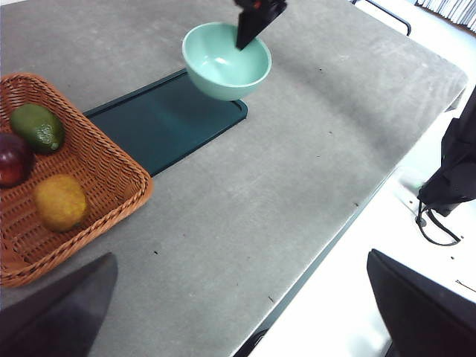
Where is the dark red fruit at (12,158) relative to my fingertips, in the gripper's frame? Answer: Left 282mm, down 50mm and forward 290mm.
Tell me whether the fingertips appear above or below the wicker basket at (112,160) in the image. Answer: Below.
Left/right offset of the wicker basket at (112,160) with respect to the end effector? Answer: Left 173mm.
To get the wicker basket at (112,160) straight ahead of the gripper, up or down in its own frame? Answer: Down.
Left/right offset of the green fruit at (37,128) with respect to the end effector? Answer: Left 272mm.
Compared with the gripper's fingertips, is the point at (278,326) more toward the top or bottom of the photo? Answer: Bottom.
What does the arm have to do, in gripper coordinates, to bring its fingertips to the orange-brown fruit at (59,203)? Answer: Left 214mm, down 94mm and forward 254mm.
